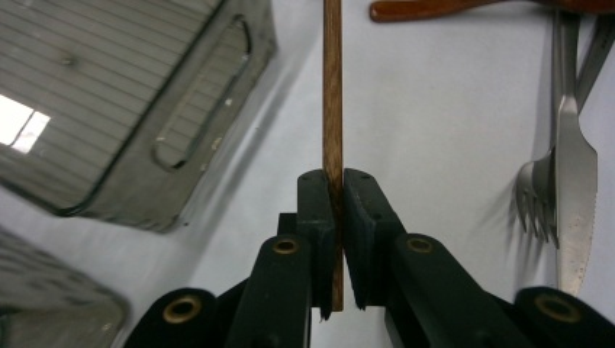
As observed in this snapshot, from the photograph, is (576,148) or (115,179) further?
(576,148)

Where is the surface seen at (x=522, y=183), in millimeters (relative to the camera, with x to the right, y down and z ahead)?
(128, 5, 186)

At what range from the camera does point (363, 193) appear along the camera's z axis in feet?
0.280

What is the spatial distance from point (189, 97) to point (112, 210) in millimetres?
59

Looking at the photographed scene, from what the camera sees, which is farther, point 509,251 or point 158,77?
point 158,77

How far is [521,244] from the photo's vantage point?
0.179 meters

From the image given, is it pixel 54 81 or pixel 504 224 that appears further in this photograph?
pixel 54 81

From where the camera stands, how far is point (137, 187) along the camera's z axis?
0.136 meters

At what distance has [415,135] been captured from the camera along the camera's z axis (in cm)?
20.0

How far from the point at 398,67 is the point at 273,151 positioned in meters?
0.103

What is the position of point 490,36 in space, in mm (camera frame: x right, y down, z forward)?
(129, -97, 219)

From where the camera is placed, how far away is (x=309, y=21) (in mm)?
228

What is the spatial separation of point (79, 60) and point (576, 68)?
1.123ft

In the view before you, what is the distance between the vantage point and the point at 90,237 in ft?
0.613

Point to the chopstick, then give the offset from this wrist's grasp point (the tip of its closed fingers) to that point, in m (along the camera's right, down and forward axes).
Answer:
(332, 87), offset (-0.002, -0.033, -0.021)

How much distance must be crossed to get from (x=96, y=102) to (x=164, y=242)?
110 mm

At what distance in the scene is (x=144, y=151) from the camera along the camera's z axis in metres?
0.130

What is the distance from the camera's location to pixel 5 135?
0.676ft
